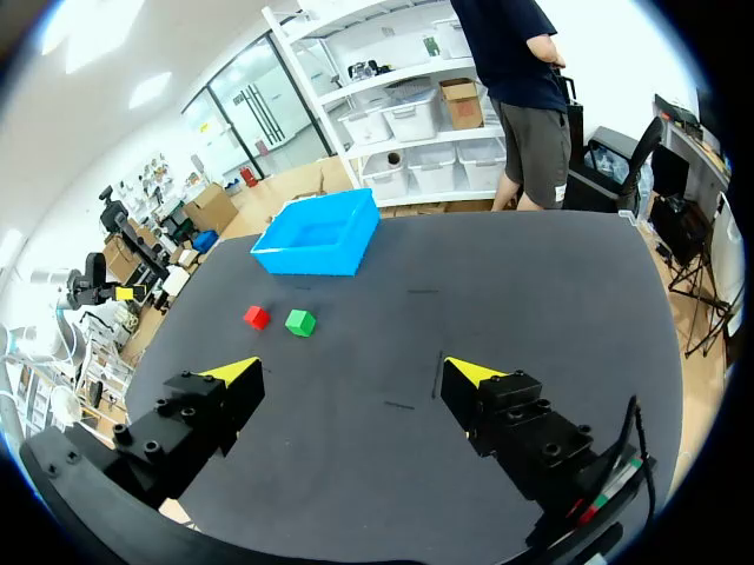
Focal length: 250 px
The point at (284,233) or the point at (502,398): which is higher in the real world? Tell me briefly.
The point at (502,398) is higher.
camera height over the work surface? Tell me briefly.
It's 27.7 cm up.
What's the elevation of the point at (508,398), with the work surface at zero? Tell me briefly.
Its height is 19.2 cm.
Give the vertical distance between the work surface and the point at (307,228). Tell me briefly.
Its height is 0.0 cm.
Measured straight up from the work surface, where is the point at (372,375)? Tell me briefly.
It's 0.0 cm up.
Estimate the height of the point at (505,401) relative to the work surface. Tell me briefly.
It's 19.2 cm up.
